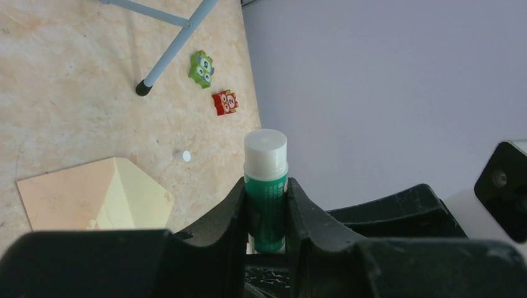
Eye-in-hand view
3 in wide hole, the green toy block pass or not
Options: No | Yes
Yes

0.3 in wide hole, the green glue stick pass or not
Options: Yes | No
No

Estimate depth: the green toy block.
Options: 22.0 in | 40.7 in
22.0 in

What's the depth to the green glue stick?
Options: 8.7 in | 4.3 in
4.3 in

